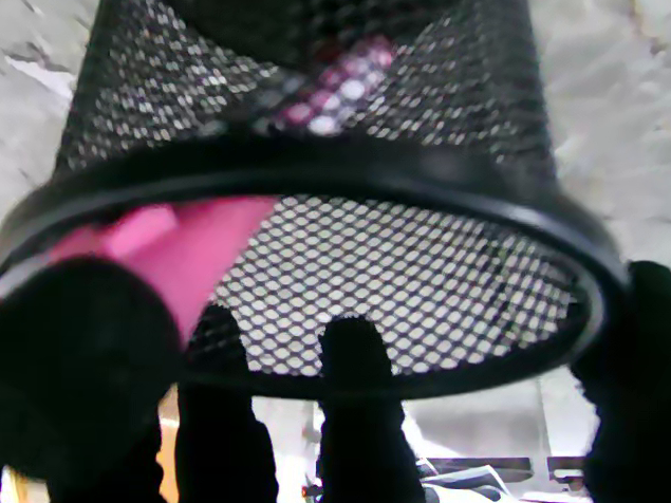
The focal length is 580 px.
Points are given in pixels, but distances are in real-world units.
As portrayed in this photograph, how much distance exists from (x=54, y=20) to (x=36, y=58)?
0.019 metres

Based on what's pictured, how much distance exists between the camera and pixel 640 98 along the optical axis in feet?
0.632

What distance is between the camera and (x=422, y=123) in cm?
7.2

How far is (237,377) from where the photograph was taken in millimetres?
115

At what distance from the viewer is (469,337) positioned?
0.112m

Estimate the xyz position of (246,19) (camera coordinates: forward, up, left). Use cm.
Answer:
(7.3, 3.0, 1.2)

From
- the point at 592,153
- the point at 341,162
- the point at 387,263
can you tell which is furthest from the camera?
the point at 592,153

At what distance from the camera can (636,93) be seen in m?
0.191

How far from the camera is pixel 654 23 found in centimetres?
16.5

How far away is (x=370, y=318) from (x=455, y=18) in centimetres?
6.1

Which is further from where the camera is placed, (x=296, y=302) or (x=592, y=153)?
(x=592, y=153)

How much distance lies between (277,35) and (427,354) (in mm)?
69

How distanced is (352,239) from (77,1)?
102 millimetres

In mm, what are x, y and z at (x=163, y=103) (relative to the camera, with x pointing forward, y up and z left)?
(74, 20, 23)

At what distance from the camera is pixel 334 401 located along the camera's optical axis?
0.385 feet

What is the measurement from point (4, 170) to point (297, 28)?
195 millimetres

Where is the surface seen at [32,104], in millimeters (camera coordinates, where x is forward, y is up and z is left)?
(183, 50, 103)

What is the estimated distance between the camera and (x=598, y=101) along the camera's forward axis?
193 millimetres

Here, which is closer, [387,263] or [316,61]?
[316,61]

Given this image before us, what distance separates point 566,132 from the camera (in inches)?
8.17

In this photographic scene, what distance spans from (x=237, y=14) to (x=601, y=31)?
0.421 ft

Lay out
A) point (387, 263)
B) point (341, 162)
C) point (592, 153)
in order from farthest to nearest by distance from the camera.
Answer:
point (592, 153), point (387, 263), point (341, 162)
